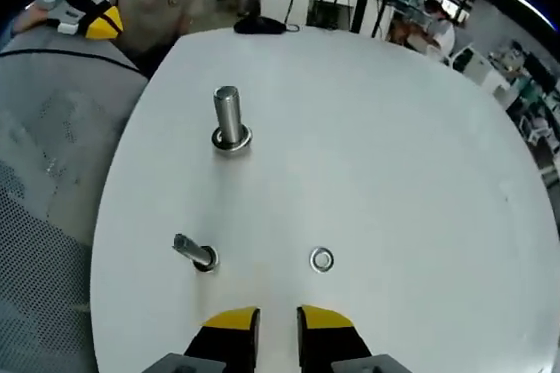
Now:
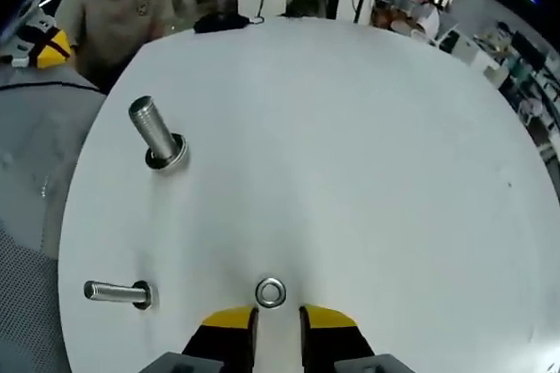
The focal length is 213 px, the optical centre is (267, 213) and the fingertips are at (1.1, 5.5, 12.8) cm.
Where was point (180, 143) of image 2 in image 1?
[245, 131]
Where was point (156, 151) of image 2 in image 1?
[226, 135]
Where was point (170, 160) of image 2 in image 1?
[236, 145]
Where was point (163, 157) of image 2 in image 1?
[231, 141]
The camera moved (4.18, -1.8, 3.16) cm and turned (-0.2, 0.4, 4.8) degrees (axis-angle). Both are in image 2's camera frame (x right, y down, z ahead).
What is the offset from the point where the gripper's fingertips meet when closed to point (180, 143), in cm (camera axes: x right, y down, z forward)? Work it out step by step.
In image 1: (245, 131)
Lens distortion: too large to triangulate
Depth by eye ≈ 15.4 cm
Right of the camera ≈ -7.0 cm
Down from the camera ≈ -5.6 cm
From the fingertips = (right, down, depth) − fingertips = (-7.0, -5.6, 15.4) − (1.1, 5.5, 12.8) = (-8.1, -11.1, 2.6) cm
Between the fingers? no
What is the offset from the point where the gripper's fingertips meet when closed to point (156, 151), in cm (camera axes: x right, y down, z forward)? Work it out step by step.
In image 1: (226, 135)
Lens distortion: too large to triangulate
Depth by eye ≈ 14.3 cm
Right of the camera ≈ -8.5 cm
Down from the camera ≈ -4.8 cm
From the fingertips = (right, down, depth) − fingertips = (-8.5, -4.8, 14.3) − (1.1, 5.5, 12.8) = (-9.6, -10.3, 1.5) cm
Between the fingers? no
